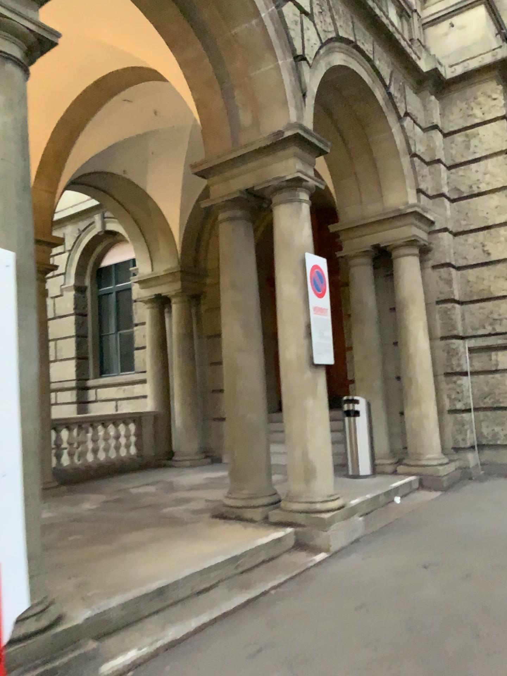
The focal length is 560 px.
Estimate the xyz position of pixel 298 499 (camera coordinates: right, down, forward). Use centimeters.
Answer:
(40, 147, 489)

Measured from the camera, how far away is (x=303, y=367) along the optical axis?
195 inches

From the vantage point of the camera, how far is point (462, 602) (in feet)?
11.5

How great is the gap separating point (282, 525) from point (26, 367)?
291 centimetres

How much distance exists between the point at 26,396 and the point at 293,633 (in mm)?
1980

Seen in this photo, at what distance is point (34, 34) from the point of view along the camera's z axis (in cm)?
294

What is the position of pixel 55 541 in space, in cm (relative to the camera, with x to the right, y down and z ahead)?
(-153, 164, 436)

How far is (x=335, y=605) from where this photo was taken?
11.6 ft

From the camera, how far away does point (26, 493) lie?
2.67m

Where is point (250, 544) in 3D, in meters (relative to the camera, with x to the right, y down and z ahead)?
(-0.01, 1.62, 4.27)

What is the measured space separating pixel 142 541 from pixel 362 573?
1.68 meters

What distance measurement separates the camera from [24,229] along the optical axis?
9.18 ft

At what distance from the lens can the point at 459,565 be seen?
412cm

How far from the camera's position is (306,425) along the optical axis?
4.94 metres

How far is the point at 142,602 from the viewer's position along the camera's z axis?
3.33 m

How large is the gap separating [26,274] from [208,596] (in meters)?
2.34
